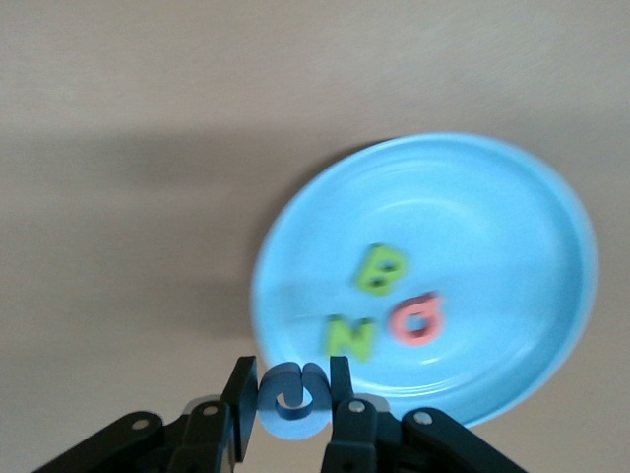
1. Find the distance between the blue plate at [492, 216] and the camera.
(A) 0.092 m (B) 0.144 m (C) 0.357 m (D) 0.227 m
D
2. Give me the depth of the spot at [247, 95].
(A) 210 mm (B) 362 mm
A
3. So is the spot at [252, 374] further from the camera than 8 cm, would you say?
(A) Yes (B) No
A
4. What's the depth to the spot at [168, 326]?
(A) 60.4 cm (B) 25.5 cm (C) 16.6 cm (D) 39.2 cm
B
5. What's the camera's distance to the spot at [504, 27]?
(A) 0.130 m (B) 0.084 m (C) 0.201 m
C
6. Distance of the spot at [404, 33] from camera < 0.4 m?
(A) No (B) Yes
B
